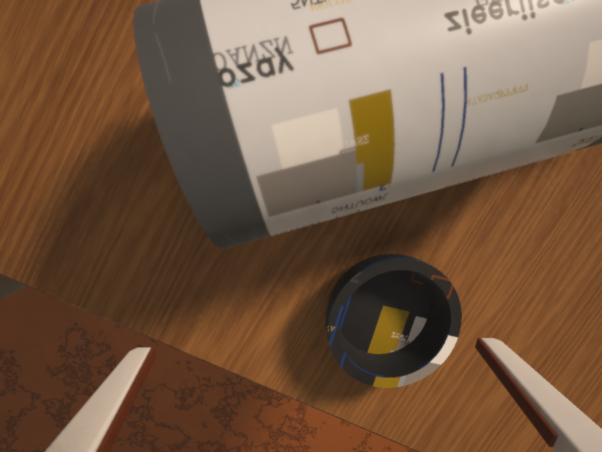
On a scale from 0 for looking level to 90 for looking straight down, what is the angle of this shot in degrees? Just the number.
78
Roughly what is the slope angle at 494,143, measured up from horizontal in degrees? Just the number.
42
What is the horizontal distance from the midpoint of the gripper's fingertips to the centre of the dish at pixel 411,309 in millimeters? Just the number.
38
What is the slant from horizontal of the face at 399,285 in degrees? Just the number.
0
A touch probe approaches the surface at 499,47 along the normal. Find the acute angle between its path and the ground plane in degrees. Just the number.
87
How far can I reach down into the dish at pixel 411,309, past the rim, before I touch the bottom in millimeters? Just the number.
15
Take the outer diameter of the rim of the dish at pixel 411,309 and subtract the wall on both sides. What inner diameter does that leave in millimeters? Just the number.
49
